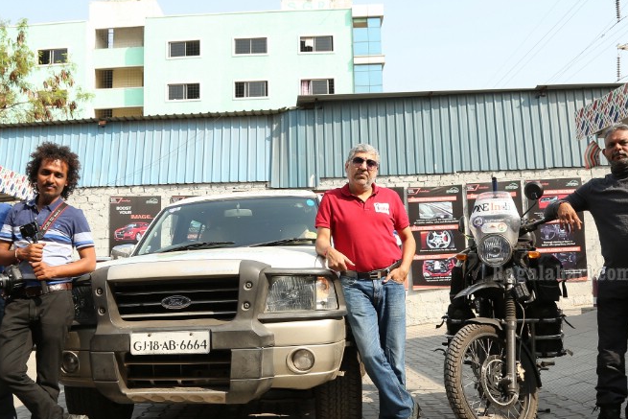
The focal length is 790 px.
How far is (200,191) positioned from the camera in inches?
780

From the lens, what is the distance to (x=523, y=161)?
770 inches

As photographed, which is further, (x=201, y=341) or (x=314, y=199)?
(x=314, y=199)

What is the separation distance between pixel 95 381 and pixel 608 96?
10.2 meters

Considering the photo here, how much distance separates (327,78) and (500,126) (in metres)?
23.3

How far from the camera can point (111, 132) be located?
2040 cm

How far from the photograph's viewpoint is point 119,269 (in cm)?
501

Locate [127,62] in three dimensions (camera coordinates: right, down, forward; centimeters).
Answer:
(-1056, -829, 4416)

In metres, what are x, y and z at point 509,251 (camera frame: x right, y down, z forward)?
(1.31, 0.29, 5.43)

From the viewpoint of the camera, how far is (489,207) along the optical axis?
5.61 metres

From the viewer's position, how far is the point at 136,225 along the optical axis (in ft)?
64.8

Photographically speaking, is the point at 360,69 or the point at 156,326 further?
the point at 360,69

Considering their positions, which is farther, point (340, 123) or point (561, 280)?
point (340, 123)

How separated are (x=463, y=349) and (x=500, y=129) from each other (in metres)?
15.4

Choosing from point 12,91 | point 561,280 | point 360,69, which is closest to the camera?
point 561,280

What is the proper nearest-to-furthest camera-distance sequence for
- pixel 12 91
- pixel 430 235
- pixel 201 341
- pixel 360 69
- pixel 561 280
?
pixel 201 341 → pixel 561 280 → pixel 430 235 → pixel 12 91 → pixel 360 69

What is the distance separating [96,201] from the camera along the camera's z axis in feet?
65.2

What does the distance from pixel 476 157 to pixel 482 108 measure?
1.25 m

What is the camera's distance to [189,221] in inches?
256

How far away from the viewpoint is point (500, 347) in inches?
212

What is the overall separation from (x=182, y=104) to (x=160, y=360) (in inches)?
1515

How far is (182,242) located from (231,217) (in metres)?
0.46

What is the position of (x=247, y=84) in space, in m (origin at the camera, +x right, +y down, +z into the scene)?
(-3.57, -6.68, 42.41)
